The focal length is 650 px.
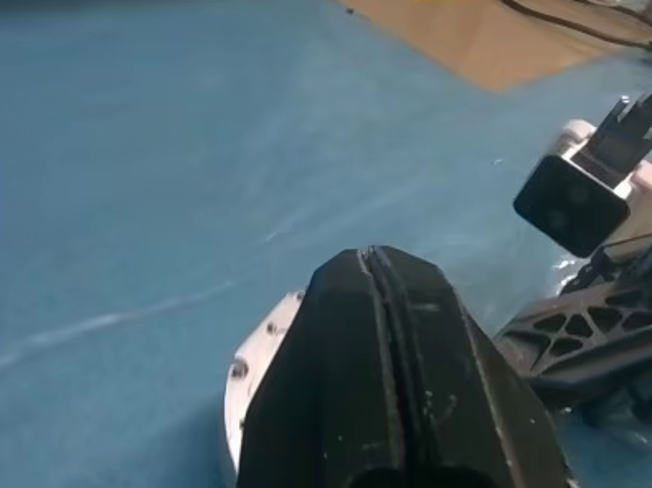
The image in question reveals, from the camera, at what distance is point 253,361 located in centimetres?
22.0

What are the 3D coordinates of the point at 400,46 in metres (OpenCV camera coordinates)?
(0.061, -0.162, 0.528)

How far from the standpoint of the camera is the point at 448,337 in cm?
7.3

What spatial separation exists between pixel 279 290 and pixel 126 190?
0.092 meters

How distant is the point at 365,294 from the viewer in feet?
0.261

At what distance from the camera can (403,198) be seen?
0.362 meters

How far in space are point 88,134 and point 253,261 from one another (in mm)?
121

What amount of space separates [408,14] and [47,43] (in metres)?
0.336

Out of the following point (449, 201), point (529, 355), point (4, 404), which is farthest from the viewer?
point (449, 201)

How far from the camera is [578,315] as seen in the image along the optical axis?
0.246 m

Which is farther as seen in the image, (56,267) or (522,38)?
(522,38)

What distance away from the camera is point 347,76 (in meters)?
0.463

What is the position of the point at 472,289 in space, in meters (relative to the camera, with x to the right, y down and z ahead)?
(0.069, 0.021, 0.314)

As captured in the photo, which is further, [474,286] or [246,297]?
[474,286]

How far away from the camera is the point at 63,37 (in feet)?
1.331

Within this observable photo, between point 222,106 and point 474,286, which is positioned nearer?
point 474,286

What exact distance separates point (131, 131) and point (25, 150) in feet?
0.185

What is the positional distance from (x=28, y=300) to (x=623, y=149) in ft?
0.744

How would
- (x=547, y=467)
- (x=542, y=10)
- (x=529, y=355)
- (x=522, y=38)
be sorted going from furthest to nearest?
(x=542, y=10) → (x=522, y=38) → (x=529, y=355) → (x=547, y=467)

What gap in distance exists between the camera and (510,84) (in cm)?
52.3

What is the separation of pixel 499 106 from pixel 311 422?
455mm

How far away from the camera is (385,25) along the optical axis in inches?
22.05

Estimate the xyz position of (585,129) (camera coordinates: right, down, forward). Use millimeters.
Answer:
(99, -44, 251)
